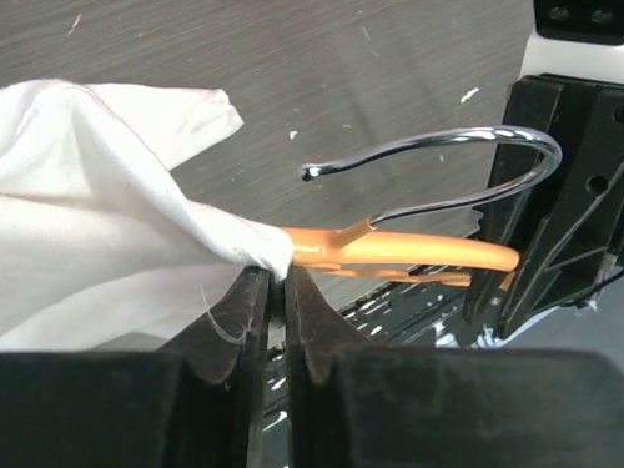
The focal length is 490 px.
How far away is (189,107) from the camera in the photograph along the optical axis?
0.481 m

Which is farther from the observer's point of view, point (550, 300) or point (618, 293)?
point (618, 293)

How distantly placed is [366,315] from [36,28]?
44.0cm

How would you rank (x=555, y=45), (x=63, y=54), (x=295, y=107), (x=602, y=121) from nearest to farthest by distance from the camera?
1. (x=602, y=121)
2. (x=555, y=45)
3. (x=63, y=54)
4. (x=295, y=107)

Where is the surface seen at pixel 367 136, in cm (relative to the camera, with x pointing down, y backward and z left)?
(-11.0, -55.4, -6.2)

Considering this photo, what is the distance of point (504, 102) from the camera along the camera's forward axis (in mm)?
633

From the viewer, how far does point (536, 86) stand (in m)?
0.241

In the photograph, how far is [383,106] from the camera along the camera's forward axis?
1.847 feet

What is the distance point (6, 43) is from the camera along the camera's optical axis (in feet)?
1.414

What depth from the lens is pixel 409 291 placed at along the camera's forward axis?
0.562 metres

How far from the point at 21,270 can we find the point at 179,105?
34.9 centimetres

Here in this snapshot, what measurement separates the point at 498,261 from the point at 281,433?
367 mm

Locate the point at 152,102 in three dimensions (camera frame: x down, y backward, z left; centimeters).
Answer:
(-12.8, -46.7, 15.6)

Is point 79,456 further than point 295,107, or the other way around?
point 295,107

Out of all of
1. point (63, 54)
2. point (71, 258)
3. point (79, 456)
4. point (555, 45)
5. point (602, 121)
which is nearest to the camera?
point (79, 456)

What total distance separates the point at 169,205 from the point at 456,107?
527mm

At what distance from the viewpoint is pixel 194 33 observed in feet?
1.612

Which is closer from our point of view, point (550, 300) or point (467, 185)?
point (550, 300)

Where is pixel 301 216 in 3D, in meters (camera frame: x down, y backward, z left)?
(-0.019, -0.523, 0.012)

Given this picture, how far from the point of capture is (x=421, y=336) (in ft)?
1.842

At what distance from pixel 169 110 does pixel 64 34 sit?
0.401ft

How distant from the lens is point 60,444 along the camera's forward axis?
3.1cm
